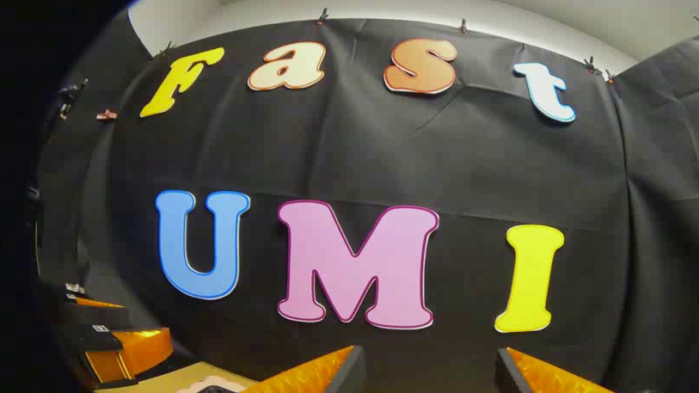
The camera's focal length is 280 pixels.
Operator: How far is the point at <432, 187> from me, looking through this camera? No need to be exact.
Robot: approximately 0.59 meters
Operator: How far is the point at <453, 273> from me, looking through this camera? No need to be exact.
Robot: approximately 0.53 meters
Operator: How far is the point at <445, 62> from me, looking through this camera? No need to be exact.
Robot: approximately 0.72 meters
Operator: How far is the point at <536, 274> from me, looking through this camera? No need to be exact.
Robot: approximately 0.50 meters
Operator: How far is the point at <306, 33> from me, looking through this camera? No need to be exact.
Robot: approximately 0.78 meters
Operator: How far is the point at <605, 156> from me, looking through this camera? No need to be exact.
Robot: approximately 0.56 meters
